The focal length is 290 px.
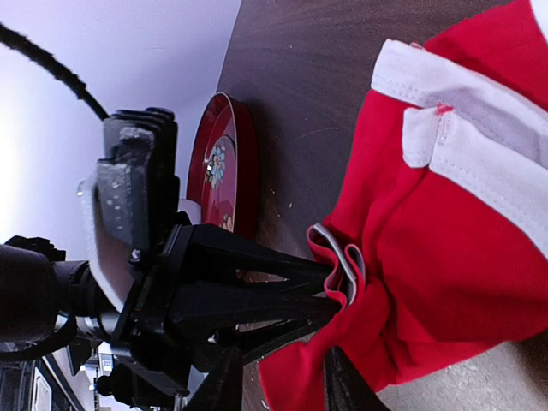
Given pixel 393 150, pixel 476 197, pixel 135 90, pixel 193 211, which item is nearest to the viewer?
pixel 476 197

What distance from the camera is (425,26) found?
0.388ft

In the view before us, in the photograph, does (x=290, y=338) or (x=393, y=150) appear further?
(x=290, y=338)

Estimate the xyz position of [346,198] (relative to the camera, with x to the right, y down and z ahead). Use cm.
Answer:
(3.0, -0.2, 12.4)

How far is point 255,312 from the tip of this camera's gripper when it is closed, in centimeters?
3.6

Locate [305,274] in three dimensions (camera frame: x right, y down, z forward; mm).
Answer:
(15, 38, 152)

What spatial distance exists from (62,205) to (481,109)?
73.5cm

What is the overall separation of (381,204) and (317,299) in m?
0.06

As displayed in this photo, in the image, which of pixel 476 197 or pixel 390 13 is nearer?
pixel 476 197

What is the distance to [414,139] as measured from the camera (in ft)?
0.28

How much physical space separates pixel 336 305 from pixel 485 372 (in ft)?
0.26

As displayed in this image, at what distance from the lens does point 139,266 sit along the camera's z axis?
0.14 meters

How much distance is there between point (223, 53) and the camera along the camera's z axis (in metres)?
0.49

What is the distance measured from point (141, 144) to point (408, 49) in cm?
9.8

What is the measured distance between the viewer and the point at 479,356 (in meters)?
0.09

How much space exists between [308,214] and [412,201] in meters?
0.11

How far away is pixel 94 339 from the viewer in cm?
15.1

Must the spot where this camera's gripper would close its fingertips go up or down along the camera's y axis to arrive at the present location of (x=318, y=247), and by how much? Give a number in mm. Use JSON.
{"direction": "up", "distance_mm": 32}

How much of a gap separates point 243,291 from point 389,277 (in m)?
0.07

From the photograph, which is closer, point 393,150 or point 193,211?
point 393,150

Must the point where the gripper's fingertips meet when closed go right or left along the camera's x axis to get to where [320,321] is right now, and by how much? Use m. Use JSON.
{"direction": "right", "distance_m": 0.020}

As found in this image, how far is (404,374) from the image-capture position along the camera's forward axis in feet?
0.36

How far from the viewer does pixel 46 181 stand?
50.8 cm

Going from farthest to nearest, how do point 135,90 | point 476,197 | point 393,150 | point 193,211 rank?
point 135,90
point 193,211
point 393,150
point 476,197

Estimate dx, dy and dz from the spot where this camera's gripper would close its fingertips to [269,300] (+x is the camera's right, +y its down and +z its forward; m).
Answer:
(-0.006, -0.010, 0.037)

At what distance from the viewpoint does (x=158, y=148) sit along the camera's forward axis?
0.10m

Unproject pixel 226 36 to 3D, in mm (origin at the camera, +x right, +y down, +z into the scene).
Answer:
(-95, -308, 471)
